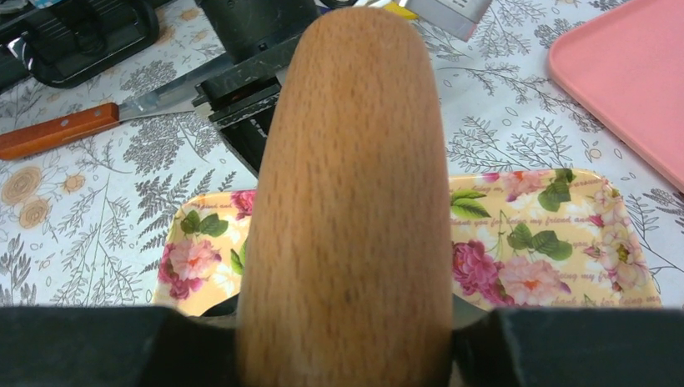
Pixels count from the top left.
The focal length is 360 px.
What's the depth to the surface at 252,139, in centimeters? 22.5cm
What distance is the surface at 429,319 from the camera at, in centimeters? 5.3cm
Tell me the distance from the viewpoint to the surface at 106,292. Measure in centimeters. 26.4cm
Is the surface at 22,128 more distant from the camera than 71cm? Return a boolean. false
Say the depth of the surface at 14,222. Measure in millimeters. 311mm
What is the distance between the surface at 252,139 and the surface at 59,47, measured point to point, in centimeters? 30.8cm
